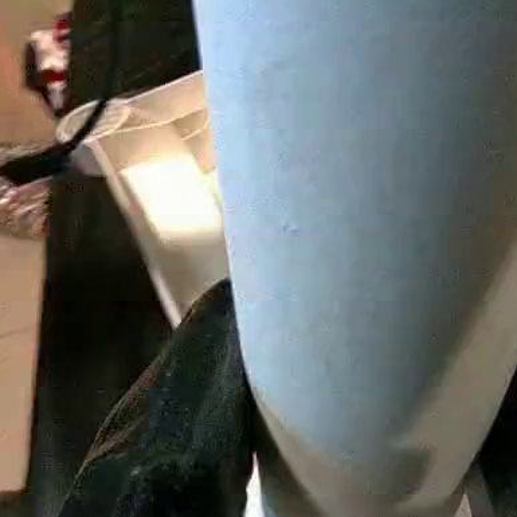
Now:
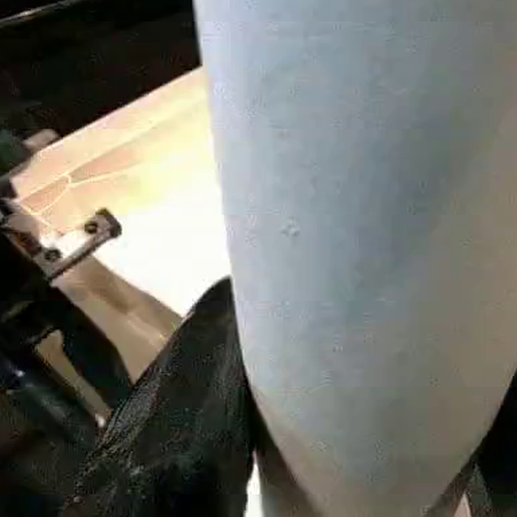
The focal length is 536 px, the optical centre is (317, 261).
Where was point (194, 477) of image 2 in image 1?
on the gripper
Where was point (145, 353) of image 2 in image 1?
hidden
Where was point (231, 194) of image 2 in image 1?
on the gripper
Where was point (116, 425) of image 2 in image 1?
on the gripper
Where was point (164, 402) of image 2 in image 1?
on the gripper
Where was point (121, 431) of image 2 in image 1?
on the gripper
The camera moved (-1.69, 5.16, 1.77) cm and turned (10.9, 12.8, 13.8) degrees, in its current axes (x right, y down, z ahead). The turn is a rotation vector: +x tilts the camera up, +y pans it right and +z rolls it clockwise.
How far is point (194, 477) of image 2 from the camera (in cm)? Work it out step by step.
Same point in image 1: it moves with the camera, so can't triangulate
Depth by eye ≈ 6.1 cm
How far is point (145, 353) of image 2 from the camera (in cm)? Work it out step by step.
Same point in image 1: hidden, so can't triangulate
Depth by eye ≈ 28.7 cm
